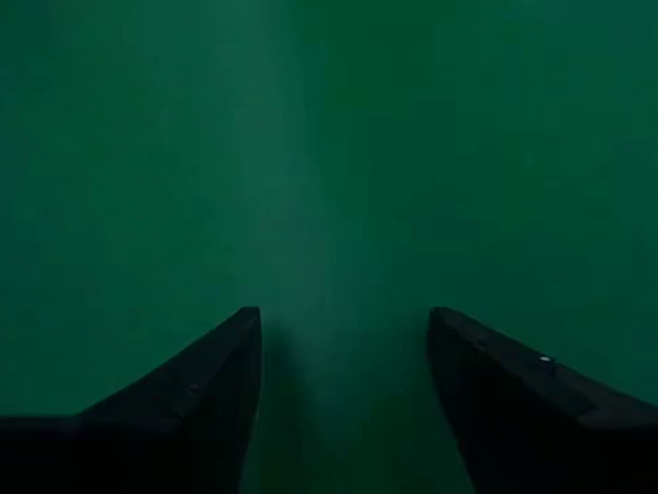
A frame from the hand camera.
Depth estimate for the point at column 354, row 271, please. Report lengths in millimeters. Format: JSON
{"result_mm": 116}
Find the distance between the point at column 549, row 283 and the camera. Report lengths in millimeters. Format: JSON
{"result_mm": 110}
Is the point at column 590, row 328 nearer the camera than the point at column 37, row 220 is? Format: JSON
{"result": true}
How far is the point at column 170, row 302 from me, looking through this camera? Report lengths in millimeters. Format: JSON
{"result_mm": 119}
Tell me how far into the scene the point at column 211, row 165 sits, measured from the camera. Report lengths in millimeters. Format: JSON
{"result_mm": 131}
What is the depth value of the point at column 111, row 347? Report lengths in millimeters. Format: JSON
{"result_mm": 115}
